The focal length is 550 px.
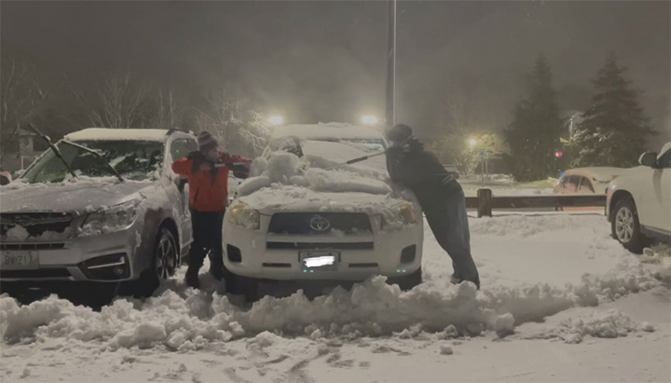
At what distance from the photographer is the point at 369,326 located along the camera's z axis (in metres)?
4.64

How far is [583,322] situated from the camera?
4664 millimetres

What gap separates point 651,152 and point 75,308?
7.71 m

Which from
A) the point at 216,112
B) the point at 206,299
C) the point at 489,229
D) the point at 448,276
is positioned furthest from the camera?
the point at 216,112

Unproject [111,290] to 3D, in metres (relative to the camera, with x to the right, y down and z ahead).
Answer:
(-2.24, 0.99, 5.52)

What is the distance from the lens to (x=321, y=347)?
4297 mm

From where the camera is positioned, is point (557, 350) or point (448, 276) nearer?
point (557, 350)

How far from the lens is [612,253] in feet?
26.6

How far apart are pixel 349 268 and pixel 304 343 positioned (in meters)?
0.84

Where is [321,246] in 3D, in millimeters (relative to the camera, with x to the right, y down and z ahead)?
(-128, 489, 4895)

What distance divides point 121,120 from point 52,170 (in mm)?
33144

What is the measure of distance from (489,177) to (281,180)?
192ft

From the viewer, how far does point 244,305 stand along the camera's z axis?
533 cm

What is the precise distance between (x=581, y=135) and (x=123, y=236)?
150 feet

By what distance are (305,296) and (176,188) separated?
2.37 metres

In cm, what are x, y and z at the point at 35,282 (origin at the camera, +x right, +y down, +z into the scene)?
(-273, 83, 502)

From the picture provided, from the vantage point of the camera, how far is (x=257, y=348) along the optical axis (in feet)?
14.0

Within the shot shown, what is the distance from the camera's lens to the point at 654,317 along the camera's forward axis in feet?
16.6

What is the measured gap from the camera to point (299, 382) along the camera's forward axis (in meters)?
3.71

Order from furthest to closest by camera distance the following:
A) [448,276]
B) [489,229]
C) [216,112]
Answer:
[216,112], [489,229], [448,276]

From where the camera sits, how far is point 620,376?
3.78m

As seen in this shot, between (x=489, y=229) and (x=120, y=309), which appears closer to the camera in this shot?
(x=120, y=309)

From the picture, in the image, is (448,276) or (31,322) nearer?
(31,322)
